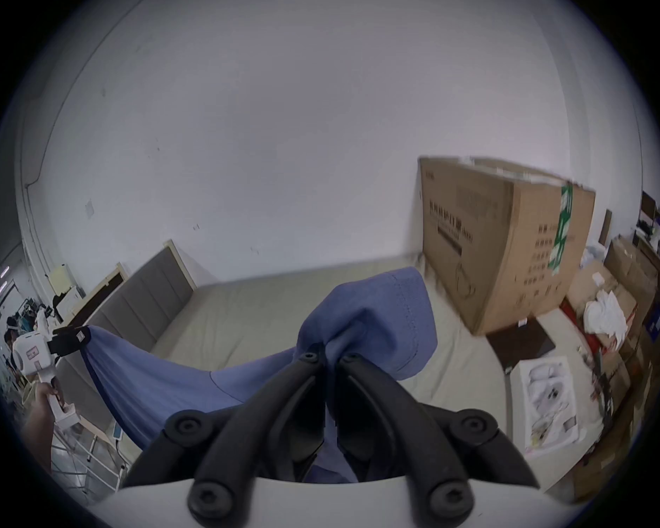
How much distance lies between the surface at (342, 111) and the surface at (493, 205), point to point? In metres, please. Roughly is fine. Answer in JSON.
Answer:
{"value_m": 0.72}
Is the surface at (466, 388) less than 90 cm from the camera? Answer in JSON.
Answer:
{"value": true}
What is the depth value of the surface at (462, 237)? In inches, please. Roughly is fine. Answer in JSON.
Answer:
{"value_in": 23}
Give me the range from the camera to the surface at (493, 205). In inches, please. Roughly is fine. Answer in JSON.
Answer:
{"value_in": 15}
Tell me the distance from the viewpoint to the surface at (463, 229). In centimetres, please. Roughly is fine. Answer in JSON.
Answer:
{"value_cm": 57}
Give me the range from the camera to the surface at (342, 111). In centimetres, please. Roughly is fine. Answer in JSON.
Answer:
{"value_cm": 71}
